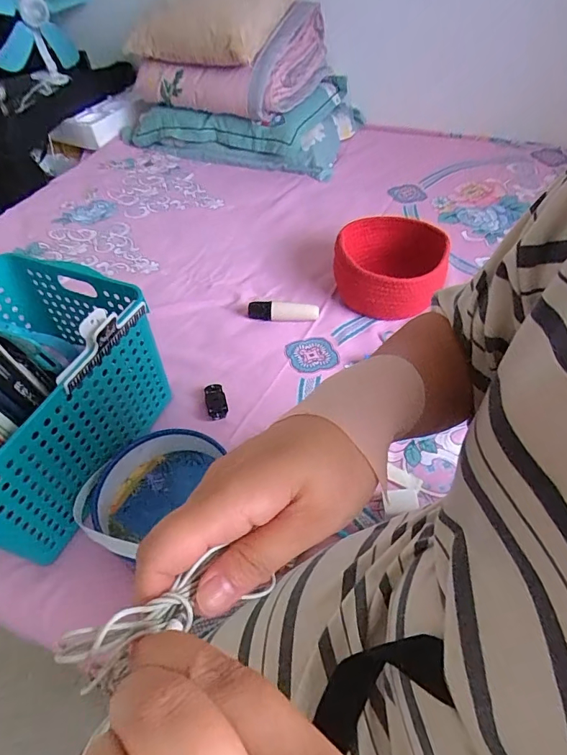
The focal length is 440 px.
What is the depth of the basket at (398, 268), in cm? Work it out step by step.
Endpoints: (333, 266), (449, 266)
Real span ≈ 22.1 cm
Span in pixels = 449 − 333 = 116 px
Depth = focal length × real span / span in pixels = 440 × 22.1 / 116 = 83.8 cm
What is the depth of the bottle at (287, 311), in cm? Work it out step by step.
Endpoints: (247, 310), (319, 313)
Real span ≈ 13.9 cm
Span in pixels = √((319 − 247)² + (313 − 310)²) = 72 px
Depth = focal length × real span / span in pixels = 440 × 13.9 / 72 = 84.9 cm
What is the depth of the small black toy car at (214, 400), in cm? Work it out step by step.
Endpoints: (211, 384), (220, 419)
Real span ≈ 5.9 cm
Span in pixels = √((220 − 211)² + (419 − 384)²) = 36 px
Depth = focal length × real span / span in pixels = 440 × 5.9 / 36 = 72.1 cm
